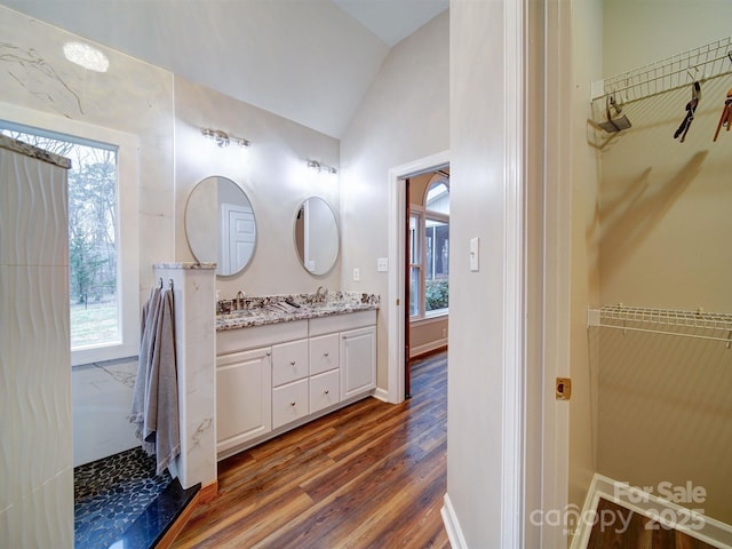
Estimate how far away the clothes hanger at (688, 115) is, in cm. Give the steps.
Edge pixels: (698, 80), (676, 139)
Actual size ≈ 26.5 cm
Apparent size = √((698 - 676)² + (139 - 80)²) = 63 px
Focal length ≈ 280 px
Distance from the camera = focal length × actual size / apparent size = 280 × 26.5 / 63 = 117.8 cm
